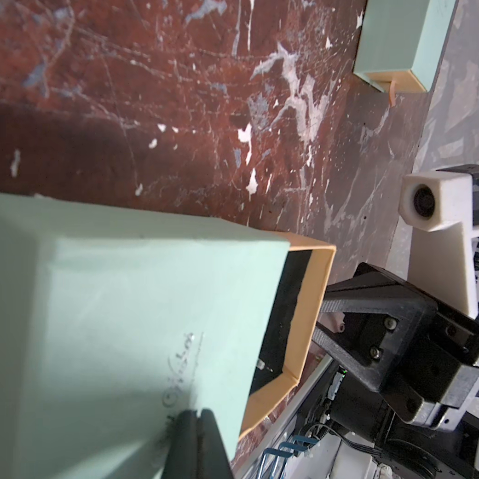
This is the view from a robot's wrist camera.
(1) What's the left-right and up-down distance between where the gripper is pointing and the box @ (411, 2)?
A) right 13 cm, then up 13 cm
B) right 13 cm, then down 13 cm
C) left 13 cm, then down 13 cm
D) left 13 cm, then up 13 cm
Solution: A
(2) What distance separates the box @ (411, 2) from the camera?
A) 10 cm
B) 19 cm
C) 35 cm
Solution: B
